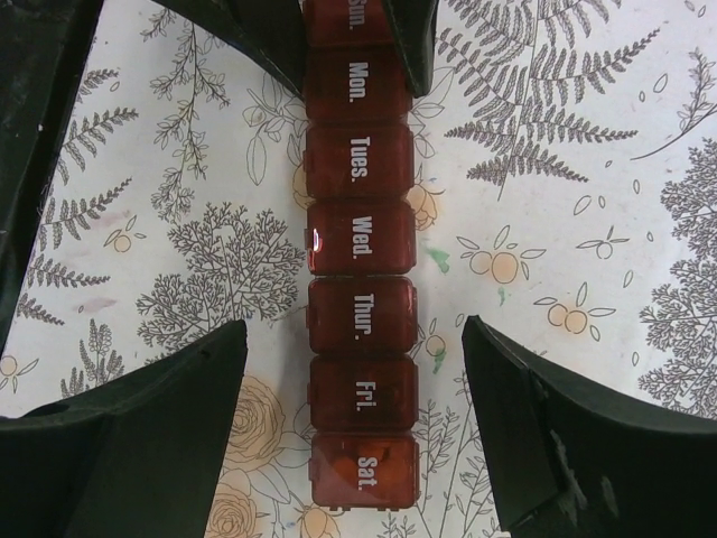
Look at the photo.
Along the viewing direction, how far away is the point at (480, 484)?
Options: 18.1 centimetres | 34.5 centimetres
18.1 centimetres
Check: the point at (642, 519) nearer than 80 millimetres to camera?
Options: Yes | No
Yes
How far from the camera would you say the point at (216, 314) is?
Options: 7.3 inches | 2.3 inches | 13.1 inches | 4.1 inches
7.3 inches
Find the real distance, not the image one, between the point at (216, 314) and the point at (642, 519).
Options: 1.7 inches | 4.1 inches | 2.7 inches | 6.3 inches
6.3 inches
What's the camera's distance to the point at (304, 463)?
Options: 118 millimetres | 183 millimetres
183 millimetres
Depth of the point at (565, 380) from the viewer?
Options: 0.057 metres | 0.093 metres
0.093 metres
